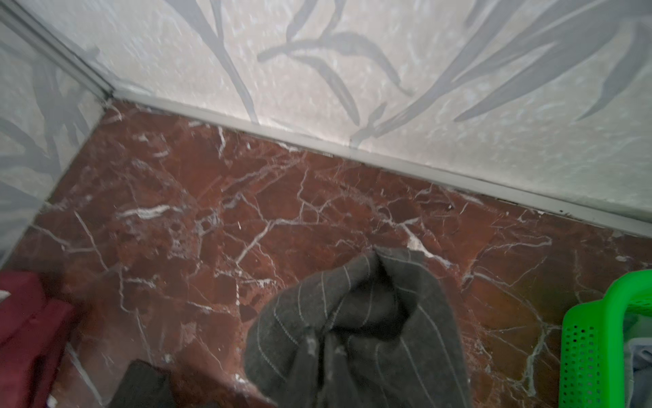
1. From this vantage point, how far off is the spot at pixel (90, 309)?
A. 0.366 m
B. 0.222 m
A.
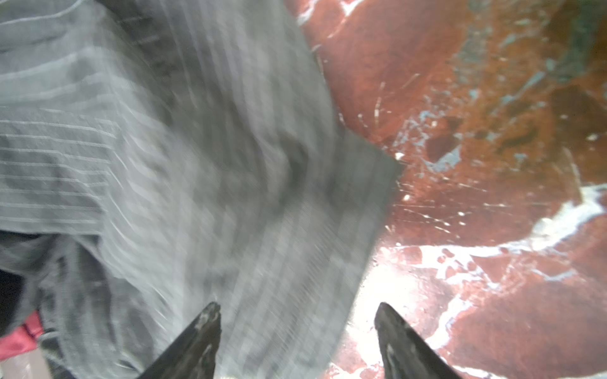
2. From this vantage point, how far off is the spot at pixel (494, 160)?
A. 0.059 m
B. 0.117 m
B.
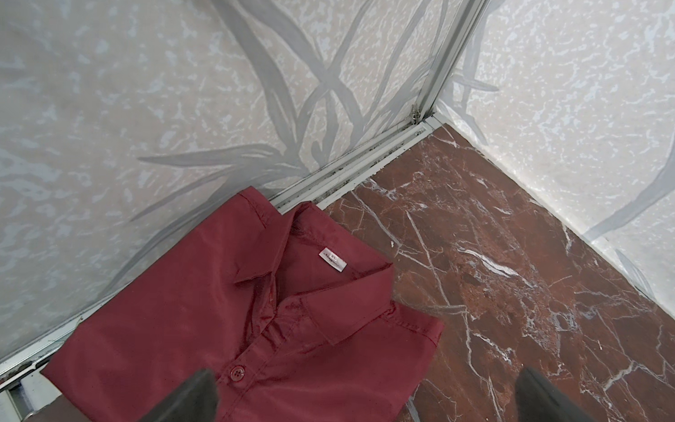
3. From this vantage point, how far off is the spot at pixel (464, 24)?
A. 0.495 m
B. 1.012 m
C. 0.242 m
A.
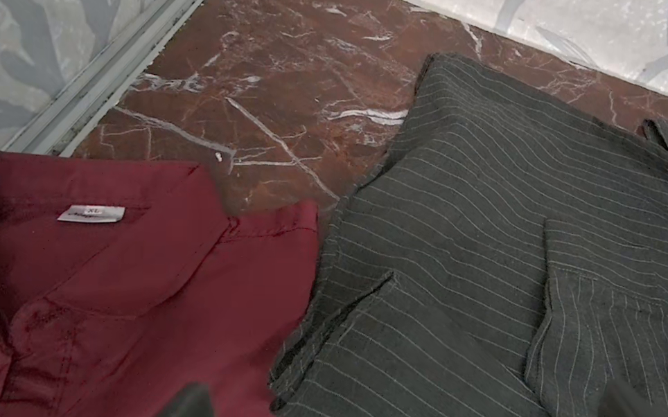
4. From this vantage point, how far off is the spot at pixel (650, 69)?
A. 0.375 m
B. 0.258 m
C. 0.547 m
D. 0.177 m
C.
